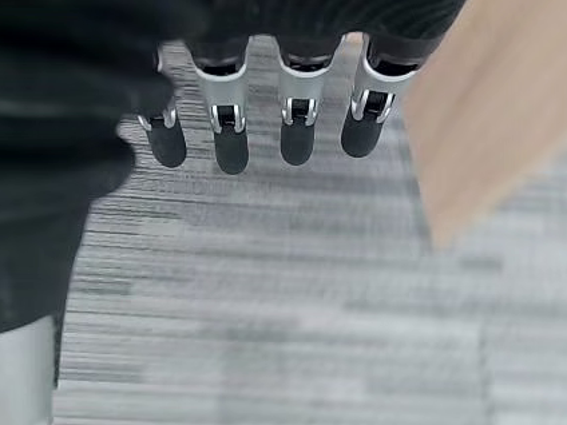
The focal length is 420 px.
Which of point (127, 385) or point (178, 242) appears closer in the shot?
point (127, 385)

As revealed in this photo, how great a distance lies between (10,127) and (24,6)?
0.013m

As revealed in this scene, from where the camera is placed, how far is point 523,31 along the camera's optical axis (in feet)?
1.534

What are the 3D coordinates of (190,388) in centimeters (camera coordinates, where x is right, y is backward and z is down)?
(-13.1, -57.1, 25.1)

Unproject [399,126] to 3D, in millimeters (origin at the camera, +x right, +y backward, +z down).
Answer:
(187, -762, -140)

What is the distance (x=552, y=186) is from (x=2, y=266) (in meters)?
0.840

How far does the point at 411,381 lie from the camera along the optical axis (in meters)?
0.614

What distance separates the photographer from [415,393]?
0.609 metres

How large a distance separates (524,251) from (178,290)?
529 mm

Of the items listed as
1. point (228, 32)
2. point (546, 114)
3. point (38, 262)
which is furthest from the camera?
point (546, 114)

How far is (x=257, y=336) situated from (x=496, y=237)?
0.399 meters

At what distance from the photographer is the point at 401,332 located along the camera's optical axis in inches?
25.14

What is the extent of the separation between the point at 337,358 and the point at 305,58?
55.1 centimetres

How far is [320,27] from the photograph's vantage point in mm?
83

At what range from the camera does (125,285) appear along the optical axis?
24.15 inches

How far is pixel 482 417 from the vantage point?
23.92 inches

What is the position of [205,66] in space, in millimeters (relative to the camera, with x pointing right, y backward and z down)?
(-25, -135, -45)

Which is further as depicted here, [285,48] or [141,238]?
[141,238]

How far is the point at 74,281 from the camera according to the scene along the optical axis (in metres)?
0.605

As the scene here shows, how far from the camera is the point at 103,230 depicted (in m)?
0.642

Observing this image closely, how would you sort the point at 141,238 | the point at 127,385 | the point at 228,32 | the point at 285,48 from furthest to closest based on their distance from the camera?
1. the point at 141,238
2. the point at 127,385
3. the point at 285,48
4. the point at 228,32

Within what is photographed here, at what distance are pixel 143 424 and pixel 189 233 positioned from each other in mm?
290

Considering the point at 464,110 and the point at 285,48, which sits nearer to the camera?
the point at 285,48
